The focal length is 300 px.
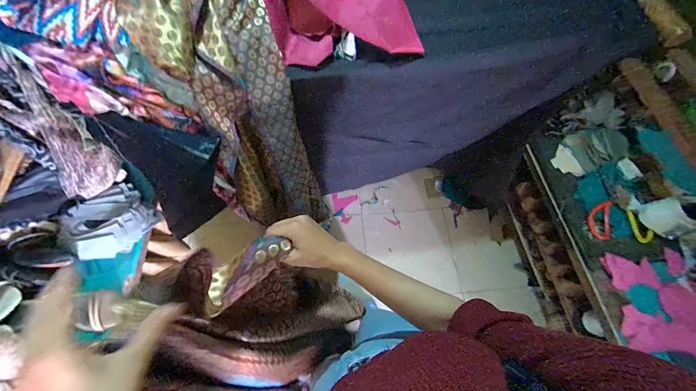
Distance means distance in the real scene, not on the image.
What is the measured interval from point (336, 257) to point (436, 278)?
1.020 meters

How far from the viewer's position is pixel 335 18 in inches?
25.17

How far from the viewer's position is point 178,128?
606 millimetres

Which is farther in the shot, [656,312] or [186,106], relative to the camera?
[656,312]

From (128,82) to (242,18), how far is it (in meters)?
0.239

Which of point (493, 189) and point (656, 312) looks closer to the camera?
point (656, 312)

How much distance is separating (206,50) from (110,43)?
0.147 metres

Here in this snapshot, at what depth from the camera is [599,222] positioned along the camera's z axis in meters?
0.779

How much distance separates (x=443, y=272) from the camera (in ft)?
4.408

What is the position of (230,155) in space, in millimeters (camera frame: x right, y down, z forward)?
(-256, -86, 661)

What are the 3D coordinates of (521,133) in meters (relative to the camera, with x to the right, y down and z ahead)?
(0.533, -0.190, 0.936)

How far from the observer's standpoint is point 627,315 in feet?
2.253

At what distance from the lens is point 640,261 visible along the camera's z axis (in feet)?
2.423

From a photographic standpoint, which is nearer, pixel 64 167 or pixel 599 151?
pixel 64 167

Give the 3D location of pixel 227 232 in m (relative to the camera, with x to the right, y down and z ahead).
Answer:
(-0.458, 0.143, 1.161)

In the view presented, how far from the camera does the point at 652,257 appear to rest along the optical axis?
2.417ft

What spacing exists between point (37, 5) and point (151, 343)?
0.578 meters

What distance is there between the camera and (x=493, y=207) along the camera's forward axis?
129.8 cm

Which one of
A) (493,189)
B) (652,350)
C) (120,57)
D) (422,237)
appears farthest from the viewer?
(422,237)

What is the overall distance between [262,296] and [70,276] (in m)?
0.328

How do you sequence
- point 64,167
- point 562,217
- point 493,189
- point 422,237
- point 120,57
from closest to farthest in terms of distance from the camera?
point 120,57 < point 64,167 < point 562,217 < point 493,189 < point 422,237

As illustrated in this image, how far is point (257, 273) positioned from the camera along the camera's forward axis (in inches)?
15.83

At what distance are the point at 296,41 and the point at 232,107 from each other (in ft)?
0.674
